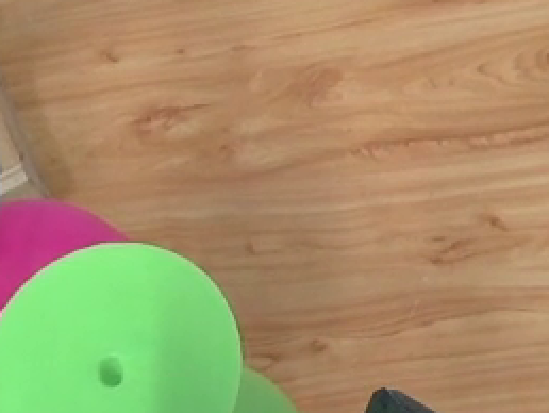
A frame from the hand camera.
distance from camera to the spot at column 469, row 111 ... 60.3cm
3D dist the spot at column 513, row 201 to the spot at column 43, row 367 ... 42.0cm
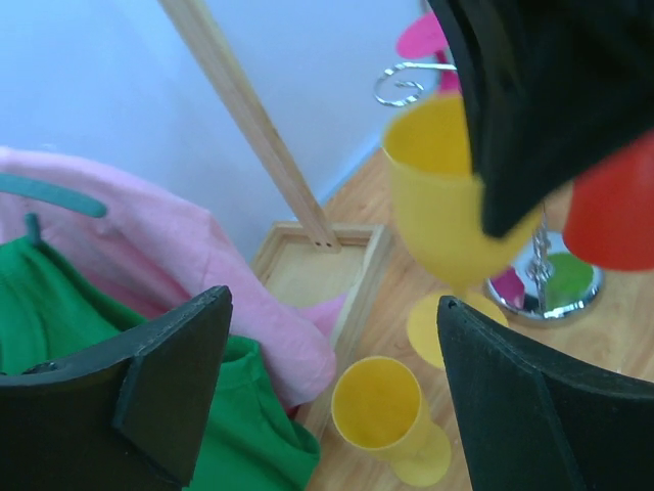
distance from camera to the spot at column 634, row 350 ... 44.3cm
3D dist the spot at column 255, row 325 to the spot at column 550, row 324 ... 37.4cm
